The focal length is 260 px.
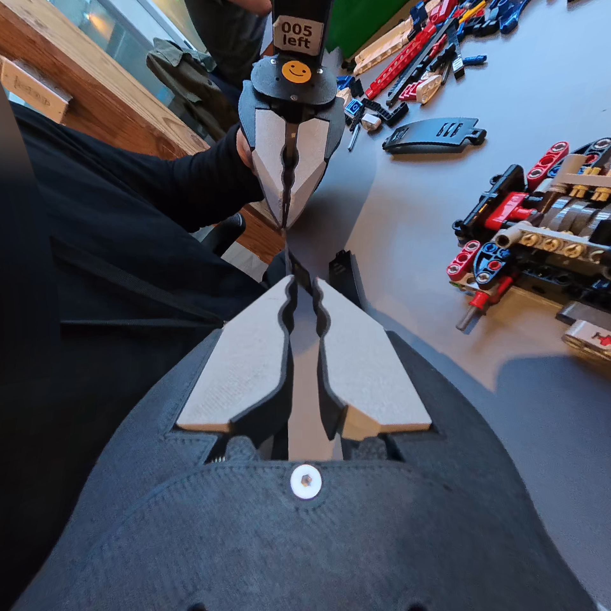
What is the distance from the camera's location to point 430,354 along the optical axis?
161 mm

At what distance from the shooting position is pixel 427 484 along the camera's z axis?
0.049 meters

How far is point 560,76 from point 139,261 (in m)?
0.373

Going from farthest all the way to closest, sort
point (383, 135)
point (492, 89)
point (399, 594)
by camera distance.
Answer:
point (383, 135) > point (492, 89) > point (399, 594)

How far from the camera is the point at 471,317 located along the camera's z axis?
13.8 cm

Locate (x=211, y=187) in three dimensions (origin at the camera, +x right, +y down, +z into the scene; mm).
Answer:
(-138, -172, 374)

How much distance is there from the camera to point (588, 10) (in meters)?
0.182

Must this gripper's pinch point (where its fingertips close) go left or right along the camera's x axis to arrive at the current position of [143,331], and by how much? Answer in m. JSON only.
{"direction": "left", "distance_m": 0.144}

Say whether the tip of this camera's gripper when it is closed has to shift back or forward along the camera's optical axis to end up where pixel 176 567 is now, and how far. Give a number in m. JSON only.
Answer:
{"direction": "back", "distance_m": 0.113}

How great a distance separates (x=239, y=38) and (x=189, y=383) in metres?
1.504

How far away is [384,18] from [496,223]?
47.3cm

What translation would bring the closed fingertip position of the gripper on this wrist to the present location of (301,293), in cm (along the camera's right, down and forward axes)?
(-0.4, 0.2, 11.6)

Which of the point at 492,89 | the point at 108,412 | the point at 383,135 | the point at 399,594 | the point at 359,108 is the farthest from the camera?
the point at 359,108

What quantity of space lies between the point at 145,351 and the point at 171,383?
0.180 m

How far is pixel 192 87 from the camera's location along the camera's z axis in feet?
3.412

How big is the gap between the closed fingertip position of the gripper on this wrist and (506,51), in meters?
0.270

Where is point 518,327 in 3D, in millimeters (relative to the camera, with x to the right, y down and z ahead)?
(114, 12, 137)

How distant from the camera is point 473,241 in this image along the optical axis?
143 millimetres

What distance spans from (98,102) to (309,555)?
1.040m

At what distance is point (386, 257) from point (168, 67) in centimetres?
132.4

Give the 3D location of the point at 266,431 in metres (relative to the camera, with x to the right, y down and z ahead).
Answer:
(-0.011, 0.035, 0.071)

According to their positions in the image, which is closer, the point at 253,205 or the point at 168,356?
the point at 168,356

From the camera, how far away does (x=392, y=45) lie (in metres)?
0.334

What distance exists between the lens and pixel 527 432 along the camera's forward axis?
119 mm

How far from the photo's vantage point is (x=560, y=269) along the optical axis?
0.124 meters

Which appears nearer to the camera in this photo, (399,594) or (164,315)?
(399,594)

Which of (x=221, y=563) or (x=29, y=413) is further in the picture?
(x=29, y=413)
